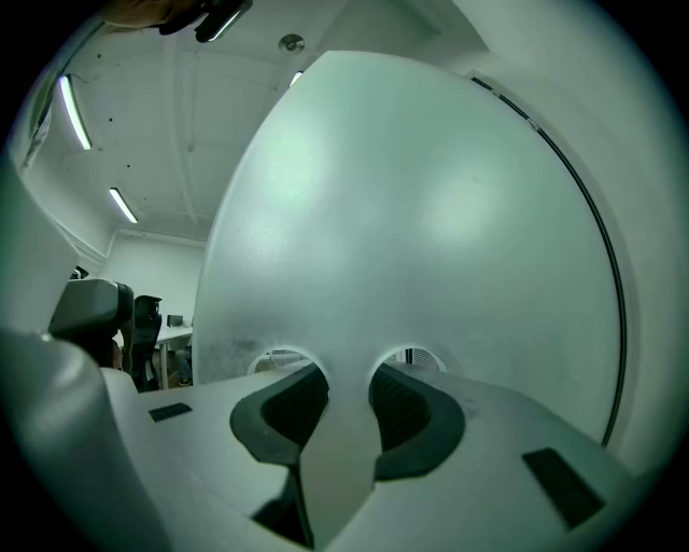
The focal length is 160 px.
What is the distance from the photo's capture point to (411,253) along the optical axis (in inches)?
4.58

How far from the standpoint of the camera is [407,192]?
0.12 metres
